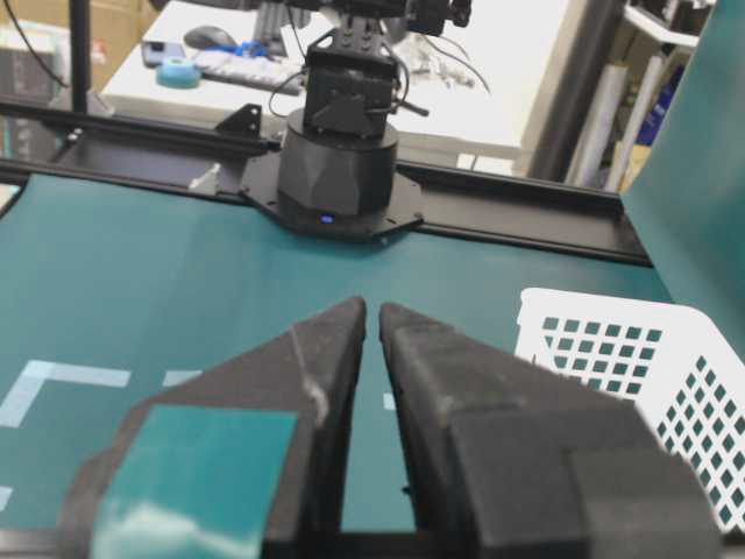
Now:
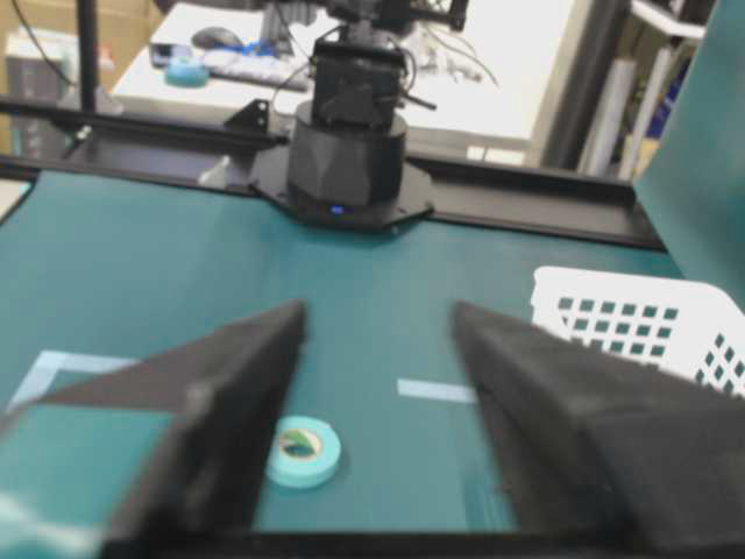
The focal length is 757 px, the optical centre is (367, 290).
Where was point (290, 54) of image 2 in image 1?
[283, 56]
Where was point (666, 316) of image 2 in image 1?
[649, 337]
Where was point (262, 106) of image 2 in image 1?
[254, 111]
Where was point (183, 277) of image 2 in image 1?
[171, 286]
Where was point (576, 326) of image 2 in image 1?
[560, 346]
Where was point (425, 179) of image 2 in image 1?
[415, 189]
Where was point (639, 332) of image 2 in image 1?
[622, 353]
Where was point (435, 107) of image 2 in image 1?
[427, 113]
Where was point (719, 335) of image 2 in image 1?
[701, 358]
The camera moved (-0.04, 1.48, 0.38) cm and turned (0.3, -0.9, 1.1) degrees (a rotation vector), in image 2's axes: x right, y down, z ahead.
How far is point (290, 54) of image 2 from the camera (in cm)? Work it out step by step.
In image 1: (283, 56)
Lens distortion: small
Without the rotation = (283, 56) rotated by (-0.3, 0.9, -1.1) degrees = (291, 62)
Parallax in y = 62 - 54 = 8 px, too small to triangulate
Depth: about 142.9 cm
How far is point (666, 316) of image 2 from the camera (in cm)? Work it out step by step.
In image 1: (649, 337)
Lens distortion: small
Without the rotation = (649, 337) rotated by (-0.3, 0.9, -1.1) degrees = (664, 336)
Parallax in y = 336 - 316 = 20 px
Pixels from centre = 336 - 290 = 46 px
Depth = (focal length * move down - pixels from centre * move ahead) / parallax = (757 * 1.48 - 46 * 0.38) / 20 = (1120.36 - 17.48) / 20 = 1102.88 / 20 = 55.1 cm
